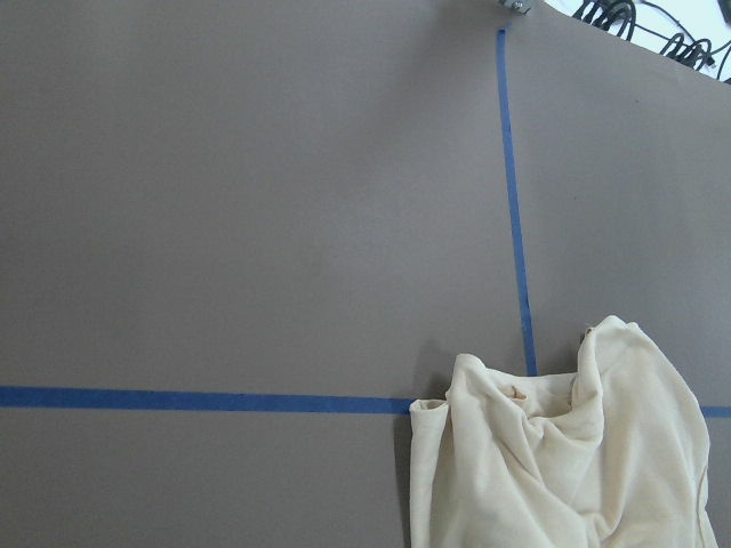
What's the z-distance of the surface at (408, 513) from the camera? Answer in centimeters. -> It's 33.8 cm away.
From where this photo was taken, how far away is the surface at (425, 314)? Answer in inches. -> The surface at (425, 314) sits about 15.1 in away.
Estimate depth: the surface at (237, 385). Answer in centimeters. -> Roughly 31.2 cm.
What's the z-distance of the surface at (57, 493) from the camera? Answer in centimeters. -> Close to 26.1 cm.
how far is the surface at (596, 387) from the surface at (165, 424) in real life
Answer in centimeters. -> I'd say 28.1 cm.
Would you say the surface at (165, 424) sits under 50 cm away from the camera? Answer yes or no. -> Yes.
